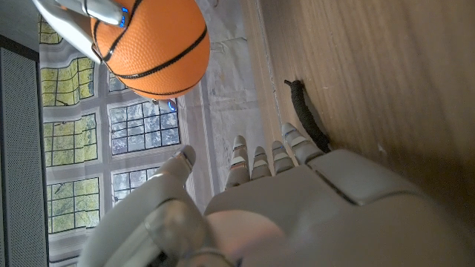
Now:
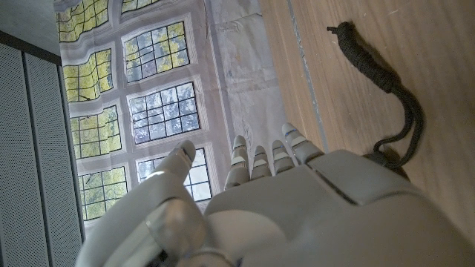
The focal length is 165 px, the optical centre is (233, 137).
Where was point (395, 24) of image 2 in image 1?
[327, 97]
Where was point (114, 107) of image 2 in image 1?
[93, 115]
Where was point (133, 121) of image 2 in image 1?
[111, 131]
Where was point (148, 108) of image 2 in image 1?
[128, 119]
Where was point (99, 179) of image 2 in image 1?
[70, 189]
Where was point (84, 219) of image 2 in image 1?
[50, 232]
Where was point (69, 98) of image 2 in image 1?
[44, 102]
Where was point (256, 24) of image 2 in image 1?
[241, 47]
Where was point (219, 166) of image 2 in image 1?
[197, 182]
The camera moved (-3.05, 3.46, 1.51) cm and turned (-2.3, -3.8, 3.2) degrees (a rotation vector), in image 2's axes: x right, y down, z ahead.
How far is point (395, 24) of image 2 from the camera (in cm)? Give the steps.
Match in image 1: (327, 97)
Lens distortion: small, but non-square pixels can throw off triangulation
Estimated depth ≈ 12.3 cm
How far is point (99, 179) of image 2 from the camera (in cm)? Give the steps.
Match in image 1: (70, 189)
Lens distortion: small, but non-square pixels can throw off triangulation
Estimated depth ≈ 67.9 cm
